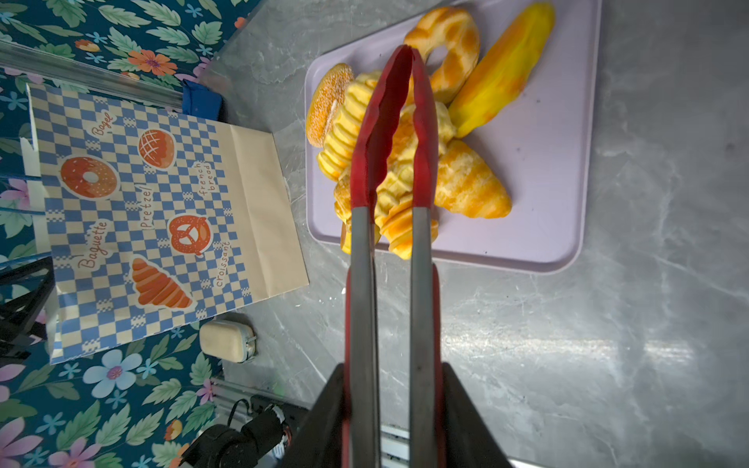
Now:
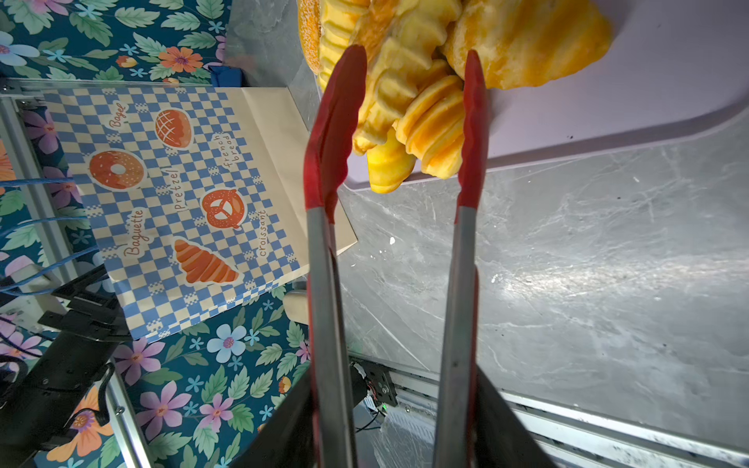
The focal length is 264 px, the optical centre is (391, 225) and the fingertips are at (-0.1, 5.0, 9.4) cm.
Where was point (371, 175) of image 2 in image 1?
[343, 234]
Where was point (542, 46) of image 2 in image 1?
[476, 200]
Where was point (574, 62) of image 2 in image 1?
[492, 214]
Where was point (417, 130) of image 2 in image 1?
[392, 222]
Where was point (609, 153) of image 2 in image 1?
[504, 270]
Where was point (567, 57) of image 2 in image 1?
[488, 211]
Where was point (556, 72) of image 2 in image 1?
[482, 215]
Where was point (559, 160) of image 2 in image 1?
[477, 265]
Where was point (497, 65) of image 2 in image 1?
[450, 200]
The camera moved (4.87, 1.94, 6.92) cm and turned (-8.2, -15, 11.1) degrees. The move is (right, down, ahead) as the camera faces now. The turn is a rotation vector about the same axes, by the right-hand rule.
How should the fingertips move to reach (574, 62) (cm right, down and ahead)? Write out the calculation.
In image 1: (492, 214)
Lens distortion: small, but non-square pixels can throw off triangulation
Depth: about 15.5 cm
Right of the camera: about 10.7 cm
Down from the camera: about -9.1 cm
From the fingertips = (right, down, depth) - fingertips = (10.7, -9.1, 15.5) - (-0.1, 5.0, 9.4) = (10.8, -14.1, 6.1) cm
Would closing now pinch that exact spot? no
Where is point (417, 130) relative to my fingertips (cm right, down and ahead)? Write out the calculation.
In image 1: (392, 222)
Lens distortion: small, but non-square pixels can throw off triangulation
Depth: about 20.7 cm
Right of the camera: about 2.0 cm
Down from the camera: about -7.1 cm
From the fingertips = (right, down, depth) - fingertips = (2.0, -7.1, 20.7) - (-0.1, 5.0, 9.4) = (2.1, -12.1, 11.3) cm
Would closing now pinch that exact spot? no
